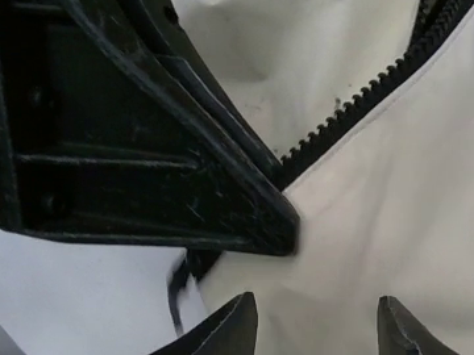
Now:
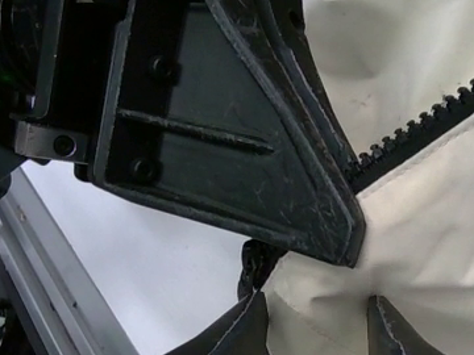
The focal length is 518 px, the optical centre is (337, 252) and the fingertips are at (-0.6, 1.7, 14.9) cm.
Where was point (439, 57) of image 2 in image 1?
[328, 58]
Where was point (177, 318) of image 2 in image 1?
[88, 340]
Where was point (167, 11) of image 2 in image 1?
[31, 40]
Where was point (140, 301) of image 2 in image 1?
[43, 326]
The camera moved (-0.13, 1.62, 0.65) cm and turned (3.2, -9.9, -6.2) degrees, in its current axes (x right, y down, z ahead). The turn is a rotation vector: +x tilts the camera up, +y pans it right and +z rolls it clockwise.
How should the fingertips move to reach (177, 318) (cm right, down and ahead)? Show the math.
Match in image 1: (88, 340)
Lens distortion: small
Without the rotation = (88, 340) rotated by (-3.2, 9.9, 6.2) degrees = (180, 342)
Disparity in y = 342 - 318 = 24 px
Pixels from centre = 342 - 252 = 90 px
Depth = (focal length * move down - pixels from centre * move ahead) / disparity = (518 * 1.62 - 90 * 0.65) / 24 = (839.16 - 58.5) / 24 = 780.66 / 24 = 32.5 cm
Right of the camera = (x - centre x) * depth / focal length = (177 - 337) * 32.5 / 518 = -10.0 cm
Down from the camera = (y - centre y) * depth / focal length = (318 - 252) * 32.5 / 518 = 4.1 cm
From the fingertips = (right, down, depth) - fingertips = (-10.0, 4.1, 32.5) - (-0.6, 1.7, 14.9) = (-9.4, 2.4, 17.6) cm
Would the fingertips close on that exact spot? no
